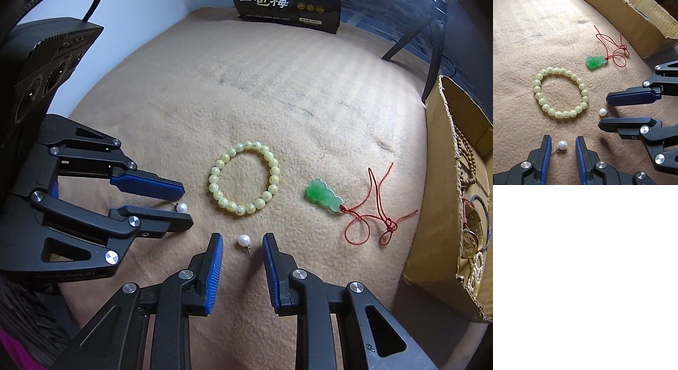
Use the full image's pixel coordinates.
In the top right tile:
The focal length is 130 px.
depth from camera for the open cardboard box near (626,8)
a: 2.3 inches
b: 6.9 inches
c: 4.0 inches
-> b
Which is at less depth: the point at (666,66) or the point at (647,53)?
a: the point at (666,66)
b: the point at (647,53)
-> a
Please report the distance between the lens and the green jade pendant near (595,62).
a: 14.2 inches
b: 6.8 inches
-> b
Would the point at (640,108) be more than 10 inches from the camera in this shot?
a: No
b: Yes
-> a
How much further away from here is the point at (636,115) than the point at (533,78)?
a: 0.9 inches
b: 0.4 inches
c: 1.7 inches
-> a
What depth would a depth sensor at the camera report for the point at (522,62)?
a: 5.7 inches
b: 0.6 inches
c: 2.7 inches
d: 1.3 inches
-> a
